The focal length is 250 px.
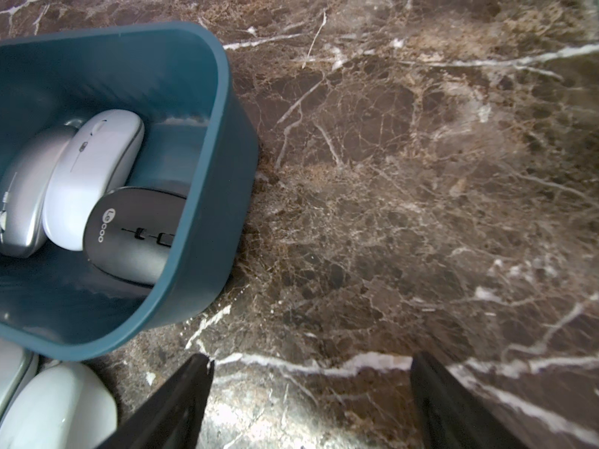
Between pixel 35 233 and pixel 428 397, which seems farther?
pixel 35 233

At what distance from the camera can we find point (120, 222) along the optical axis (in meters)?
0.156

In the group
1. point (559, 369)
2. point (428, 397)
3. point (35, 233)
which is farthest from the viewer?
point (35, 233)

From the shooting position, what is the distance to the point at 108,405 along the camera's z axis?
0.163 m

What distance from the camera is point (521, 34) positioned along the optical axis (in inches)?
6.15

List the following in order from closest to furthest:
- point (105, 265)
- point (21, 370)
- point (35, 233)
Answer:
1. point (105, 265)
2. point (21, 370)
3. point (35, 233)

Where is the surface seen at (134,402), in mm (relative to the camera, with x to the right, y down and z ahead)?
(-106, 107, 165)

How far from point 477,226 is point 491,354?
0.199 ft

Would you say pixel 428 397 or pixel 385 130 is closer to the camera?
pixel 428 397

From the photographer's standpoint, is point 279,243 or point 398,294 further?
point 279,243

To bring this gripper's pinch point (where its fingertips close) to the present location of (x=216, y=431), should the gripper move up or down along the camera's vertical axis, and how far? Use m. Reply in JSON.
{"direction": "down", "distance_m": 0.060}

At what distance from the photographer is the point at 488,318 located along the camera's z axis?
124mm

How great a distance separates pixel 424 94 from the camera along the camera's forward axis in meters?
0.163

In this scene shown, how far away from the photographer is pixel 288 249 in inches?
6.37

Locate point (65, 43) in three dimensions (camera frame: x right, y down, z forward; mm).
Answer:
(-156, -113, 173)

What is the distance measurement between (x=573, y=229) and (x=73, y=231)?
12.20 inches

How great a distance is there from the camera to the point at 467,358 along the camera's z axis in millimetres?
123

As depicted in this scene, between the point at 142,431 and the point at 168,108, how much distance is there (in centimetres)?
21.3

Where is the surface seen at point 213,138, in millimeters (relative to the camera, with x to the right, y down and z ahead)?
(-38, -36, 114)

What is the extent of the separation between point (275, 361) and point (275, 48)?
218mm

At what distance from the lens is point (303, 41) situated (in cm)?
20.2

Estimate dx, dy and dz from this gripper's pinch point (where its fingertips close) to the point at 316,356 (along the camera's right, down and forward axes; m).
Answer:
(0.006, 0.018, 0.047)

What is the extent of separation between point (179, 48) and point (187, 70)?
1.6 cm

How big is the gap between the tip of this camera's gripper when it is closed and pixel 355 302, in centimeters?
5.7

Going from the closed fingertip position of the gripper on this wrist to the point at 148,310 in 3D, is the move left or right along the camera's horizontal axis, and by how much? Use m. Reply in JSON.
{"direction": "left", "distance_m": 0.063}

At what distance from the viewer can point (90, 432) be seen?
0.153 meters

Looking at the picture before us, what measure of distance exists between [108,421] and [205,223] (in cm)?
14.3
